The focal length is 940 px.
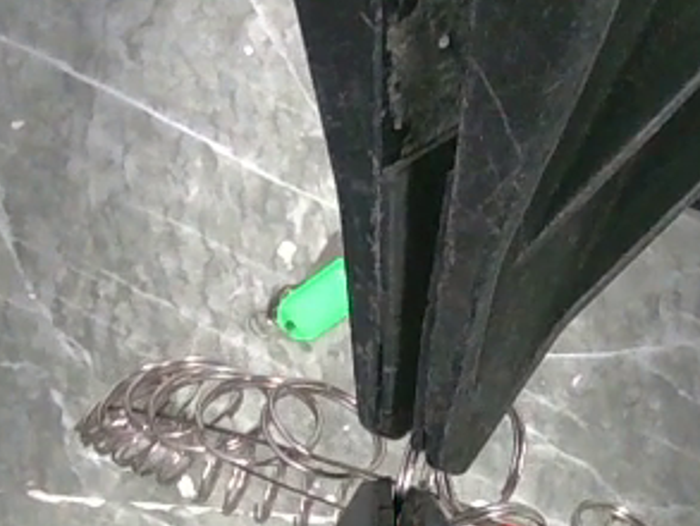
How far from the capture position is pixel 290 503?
1.273 feet

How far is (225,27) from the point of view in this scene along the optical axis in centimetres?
45.7

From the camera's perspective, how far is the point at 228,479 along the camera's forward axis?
1.279 ft

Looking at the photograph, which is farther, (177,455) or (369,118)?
(177,455)

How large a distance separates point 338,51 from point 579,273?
52mm

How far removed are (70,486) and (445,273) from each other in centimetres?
30.8

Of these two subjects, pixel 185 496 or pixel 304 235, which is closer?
pixel 185 496

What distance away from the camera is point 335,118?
12.2cm

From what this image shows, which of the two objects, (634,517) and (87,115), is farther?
(87,115)

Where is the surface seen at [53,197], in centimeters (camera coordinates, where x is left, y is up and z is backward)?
(12.9, 2.7, -42.5)

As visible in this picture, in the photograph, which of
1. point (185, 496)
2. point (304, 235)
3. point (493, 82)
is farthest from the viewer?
point (304, 235)

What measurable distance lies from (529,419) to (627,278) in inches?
3.24

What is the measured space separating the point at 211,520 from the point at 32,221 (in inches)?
5.99

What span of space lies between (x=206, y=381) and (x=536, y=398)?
14.4 cm

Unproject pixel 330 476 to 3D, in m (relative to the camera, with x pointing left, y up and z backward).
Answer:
(0.008, -0.091, -0.393)

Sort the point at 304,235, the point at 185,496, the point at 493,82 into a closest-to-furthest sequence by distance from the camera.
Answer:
the point at 493,82, the point at 185,496, the point at 304,235

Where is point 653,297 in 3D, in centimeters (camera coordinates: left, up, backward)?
(-14.0, -1.6, -42.7)

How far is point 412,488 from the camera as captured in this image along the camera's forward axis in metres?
0.135

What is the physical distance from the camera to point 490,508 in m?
0.389

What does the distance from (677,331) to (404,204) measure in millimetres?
335

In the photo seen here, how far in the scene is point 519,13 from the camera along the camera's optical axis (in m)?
0.099

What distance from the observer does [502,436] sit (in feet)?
1.317

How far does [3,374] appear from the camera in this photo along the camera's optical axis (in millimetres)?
399
